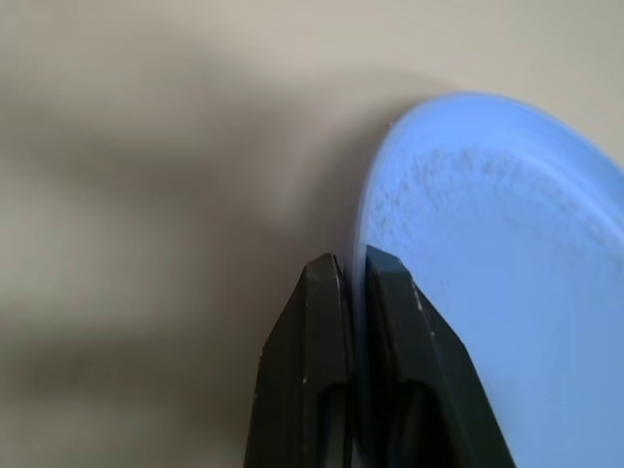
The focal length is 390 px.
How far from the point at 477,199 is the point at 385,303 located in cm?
9.4

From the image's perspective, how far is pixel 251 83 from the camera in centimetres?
12.5

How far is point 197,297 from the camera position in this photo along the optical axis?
93mm

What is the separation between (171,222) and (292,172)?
0.041m

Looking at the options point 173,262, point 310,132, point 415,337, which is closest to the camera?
point 415,337

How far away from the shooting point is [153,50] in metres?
0.115

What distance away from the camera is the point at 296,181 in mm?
120

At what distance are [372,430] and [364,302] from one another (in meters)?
0.023

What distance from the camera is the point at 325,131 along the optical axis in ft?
0.434

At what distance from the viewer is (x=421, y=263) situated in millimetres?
120

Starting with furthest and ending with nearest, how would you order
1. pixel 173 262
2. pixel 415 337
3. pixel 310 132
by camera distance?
pixel 310 132 > pixel 173 262 > pixel 415 337

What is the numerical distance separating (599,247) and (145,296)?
0.621ft

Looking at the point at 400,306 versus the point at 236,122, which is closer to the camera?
the point at 400,306

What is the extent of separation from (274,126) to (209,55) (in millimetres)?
31

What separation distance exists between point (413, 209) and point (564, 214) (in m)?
0.090

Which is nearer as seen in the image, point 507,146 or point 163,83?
point 163,83

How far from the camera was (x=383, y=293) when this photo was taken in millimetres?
72

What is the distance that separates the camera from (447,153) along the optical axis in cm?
14.3

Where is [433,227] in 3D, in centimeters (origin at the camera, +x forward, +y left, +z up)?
(12.8, -4.2, 0.2)

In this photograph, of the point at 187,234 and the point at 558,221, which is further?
the point at 558,221

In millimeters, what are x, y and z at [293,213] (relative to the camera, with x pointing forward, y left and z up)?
(116, 4, 6)

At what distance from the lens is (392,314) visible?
6.8cm

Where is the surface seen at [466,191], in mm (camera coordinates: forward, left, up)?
(144, -60, 16)
